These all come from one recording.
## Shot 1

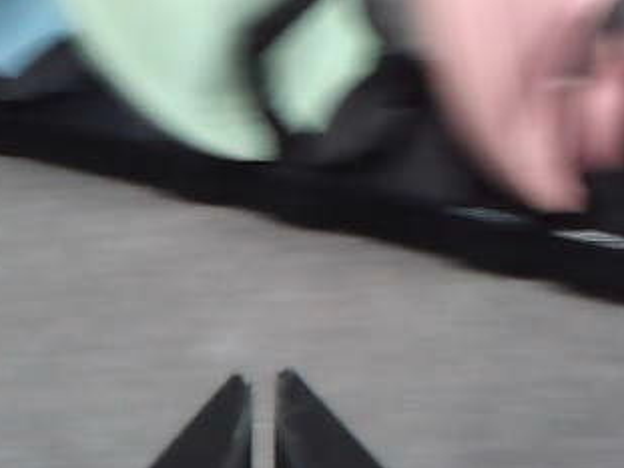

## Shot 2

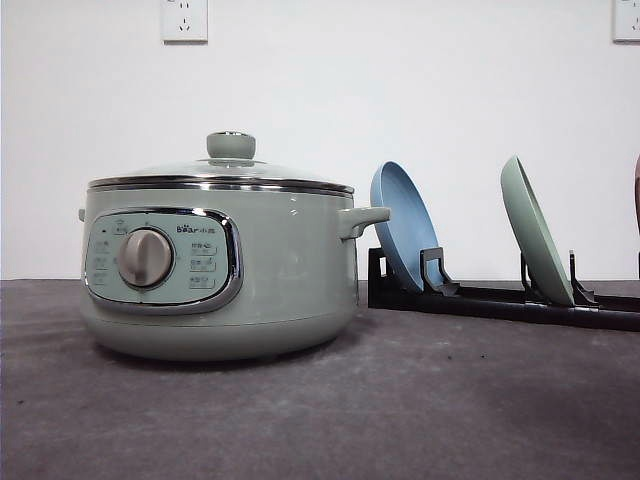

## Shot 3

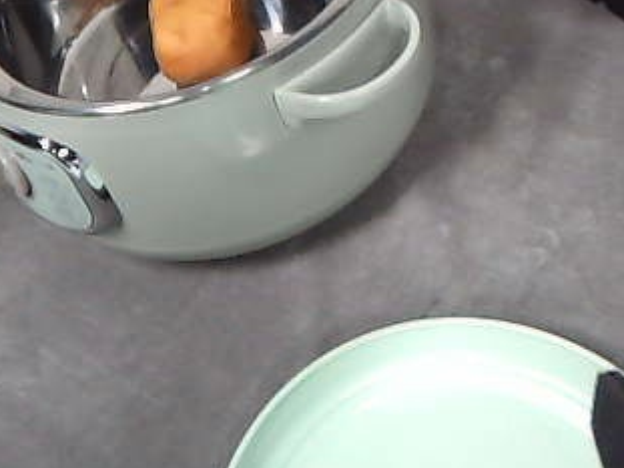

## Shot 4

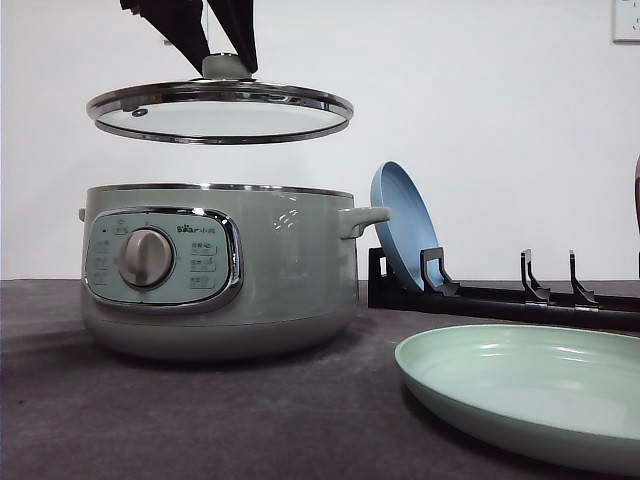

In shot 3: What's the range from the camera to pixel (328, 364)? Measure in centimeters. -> 41.2cm
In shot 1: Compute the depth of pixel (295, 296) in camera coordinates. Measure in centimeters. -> 32.1cm
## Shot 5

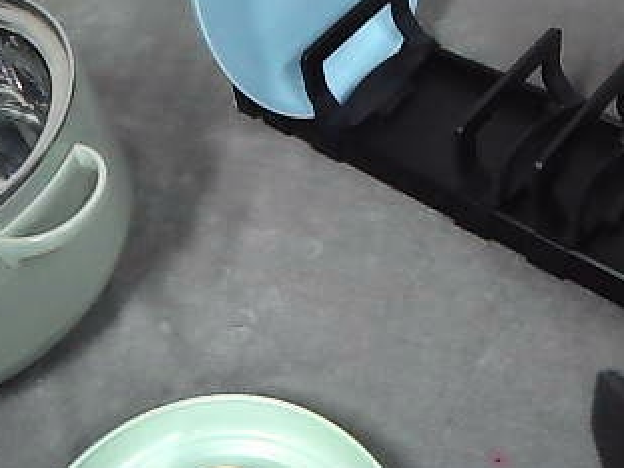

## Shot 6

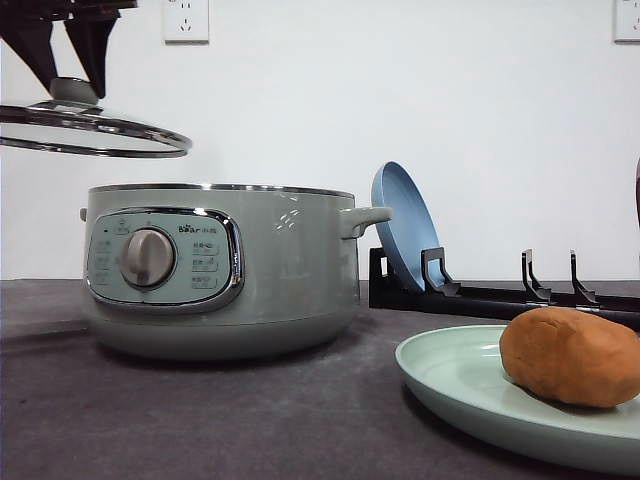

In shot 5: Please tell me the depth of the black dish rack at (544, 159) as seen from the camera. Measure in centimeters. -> 49.1cm
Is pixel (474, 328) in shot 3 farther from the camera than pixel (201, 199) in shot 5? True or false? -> false
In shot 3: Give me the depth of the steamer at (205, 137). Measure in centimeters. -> 39.0cm
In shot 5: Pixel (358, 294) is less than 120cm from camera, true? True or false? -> true
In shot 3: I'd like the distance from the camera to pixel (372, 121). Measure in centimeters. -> 41.7cm
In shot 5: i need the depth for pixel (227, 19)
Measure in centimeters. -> 55.7cm
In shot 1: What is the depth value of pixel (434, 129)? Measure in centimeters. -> 39.3cm
